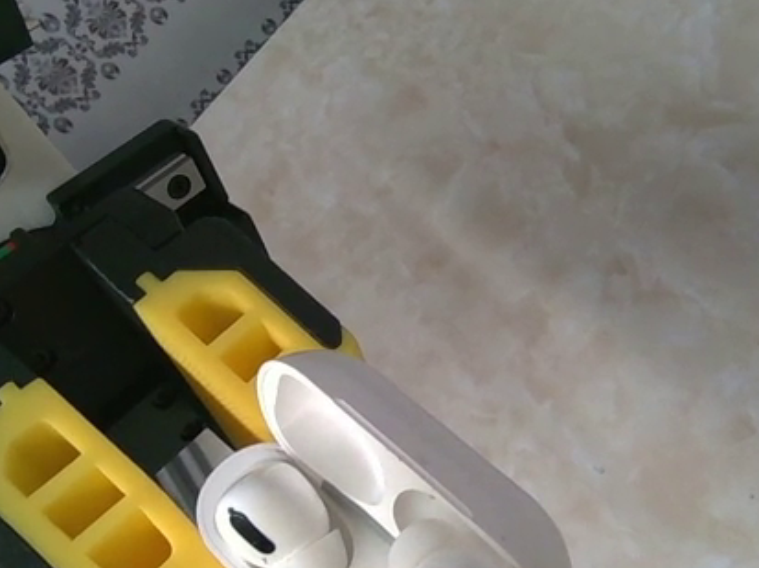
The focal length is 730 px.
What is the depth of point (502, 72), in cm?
47.1
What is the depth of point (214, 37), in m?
0.625
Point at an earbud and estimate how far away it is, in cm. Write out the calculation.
Pixel: (274, 519)
Endpoints: (247, 562), (323, 504)
Span in the image = √((323 − 247)² + (562 − 504)²) = 96 px
Real span ≈ 1.4 cm
Depth = focal length × real span / span in the image = 730 × 1.4 / 96 = 10.6 cm
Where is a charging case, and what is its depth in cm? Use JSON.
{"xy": [385, 464], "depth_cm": 10.5}
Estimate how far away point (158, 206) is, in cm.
15.1
